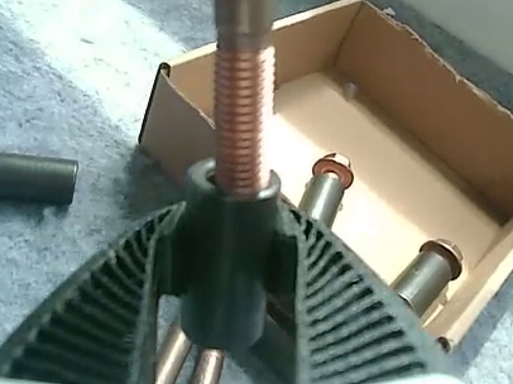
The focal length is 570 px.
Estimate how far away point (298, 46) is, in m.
0.316
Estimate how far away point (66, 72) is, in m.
0.287
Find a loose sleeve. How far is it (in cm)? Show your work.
Location: (30, 177)
Opposite edges: (25, 202), (31, 155)
Size in pixels = √((31 − 25)² + (202 − 155)²) = 47 px
Physical size ≈ 1.8 cm
Distance = focal length × physical size ÷ size in pixels = 570 × 1.8 ÷ 47 = 21.8 cm
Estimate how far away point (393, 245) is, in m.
0.275
